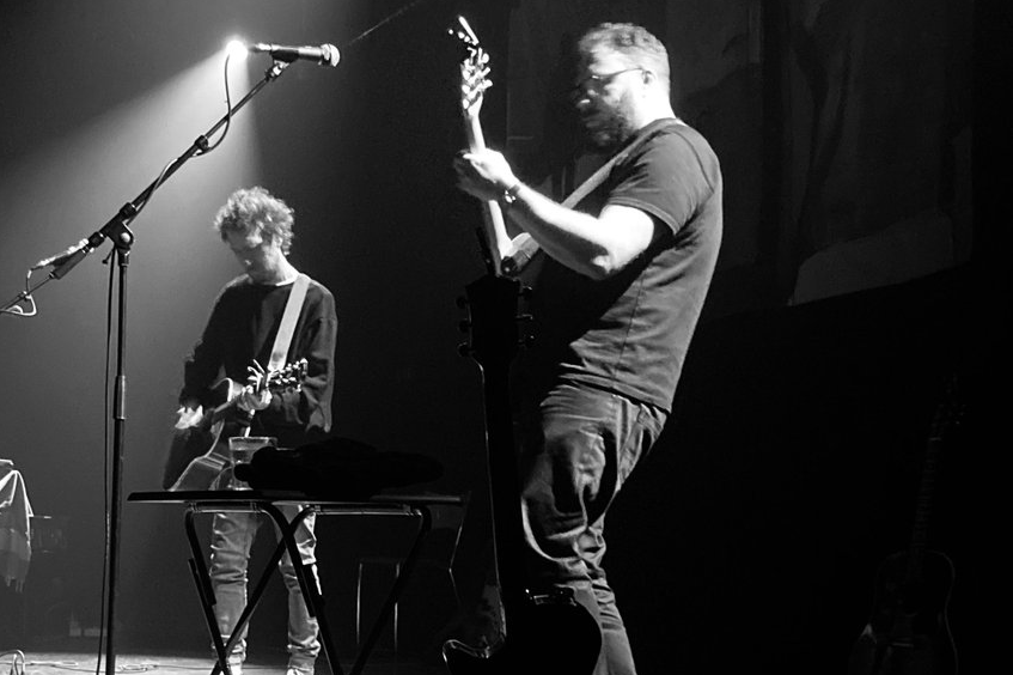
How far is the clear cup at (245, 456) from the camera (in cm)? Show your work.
Edge pixels: (248, 435), (248, 490)
Physical size across the line of sight: about 16.6 cm
Size in the image = 490 - 435 = 55 px
Focal length: about 1340 px
Distance from the camera = focal length * physical size / size in the image = 1340 * 16.6 / 55 = 404.4 cm
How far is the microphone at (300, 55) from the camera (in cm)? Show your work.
Edge pixels: (249, 52), (340, 54)
Physical size across the line of sight: about 25.2 cm
Size in the image = sqrt((340 - 249)^2 + (54 - 52)^2) = 91 px
Distance from the camera = focal length * physical size / size in the image = 1340 * 25.2 / 91 = 371.1 cm
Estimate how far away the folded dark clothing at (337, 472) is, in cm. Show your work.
Edge pixels: (234, 468), (442, 468)
Physical size across the line of sight: about 34.7 cm
Size in the image = 442 - 234 = 208 px
Distance from the camera = focal length * physical size / size in the image = 1340 * 34.7 / 208 = 223.5 cm
